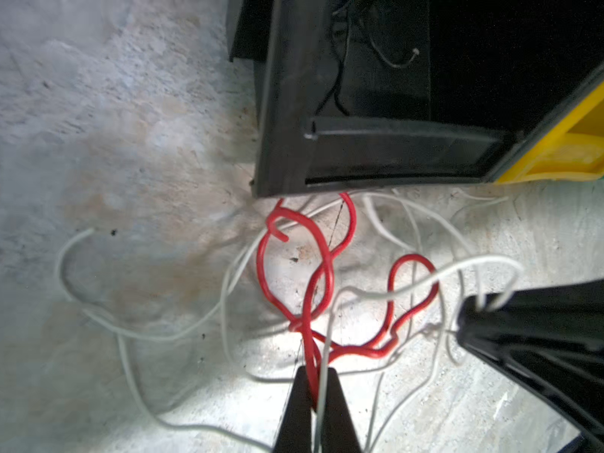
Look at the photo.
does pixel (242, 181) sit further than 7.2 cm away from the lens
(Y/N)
Y
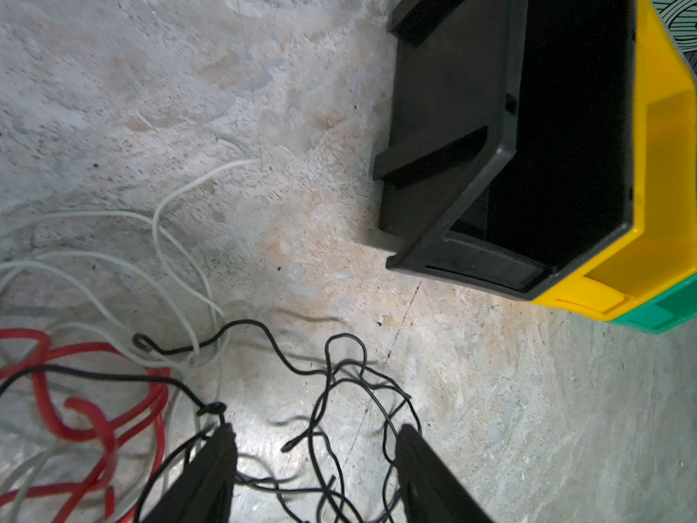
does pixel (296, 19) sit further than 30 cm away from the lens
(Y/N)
N
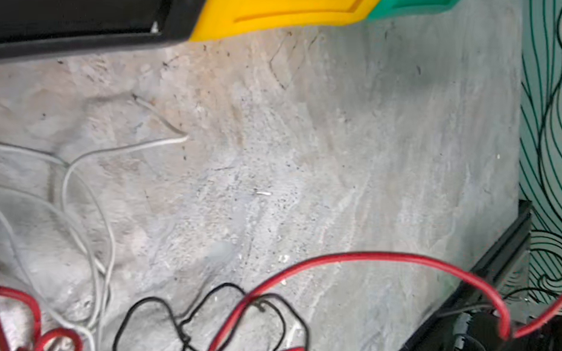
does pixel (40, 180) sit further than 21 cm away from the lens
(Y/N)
N
